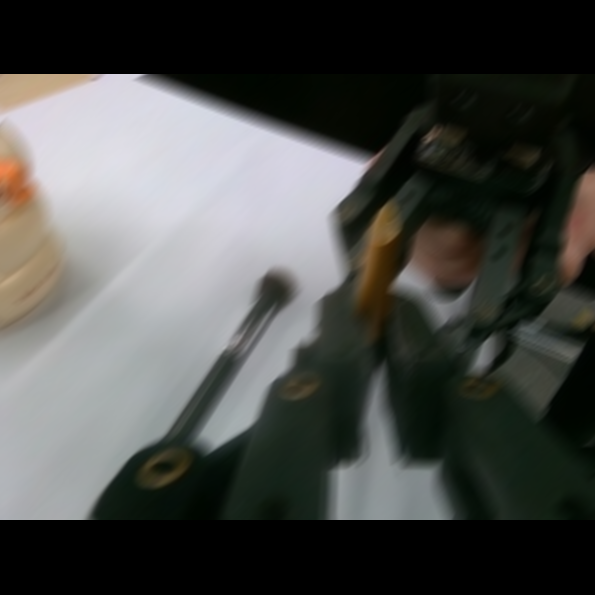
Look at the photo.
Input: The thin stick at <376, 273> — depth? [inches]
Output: 3.4 inches
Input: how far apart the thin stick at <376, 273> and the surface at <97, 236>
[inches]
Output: 11.4 inches
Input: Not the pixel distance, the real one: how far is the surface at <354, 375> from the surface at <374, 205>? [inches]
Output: 4.2 inches
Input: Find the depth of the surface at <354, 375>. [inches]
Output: 3.0 inches
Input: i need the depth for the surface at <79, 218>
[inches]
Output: 12.9 inches
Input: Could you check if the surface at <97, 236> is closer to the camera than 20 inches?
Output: yes
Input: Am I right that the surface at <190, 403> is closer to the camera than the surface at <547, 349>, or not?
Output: yes
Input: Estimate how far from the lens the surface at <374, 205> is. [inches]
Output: 6.5 inches
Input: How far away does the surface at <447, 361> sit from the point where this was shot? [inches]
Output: 2.9 inches
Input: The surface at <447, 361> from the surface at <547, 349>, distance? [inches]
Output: 53.5 inches
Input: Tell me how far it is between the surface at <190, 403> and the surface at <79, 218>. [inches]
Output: 7.5 inches
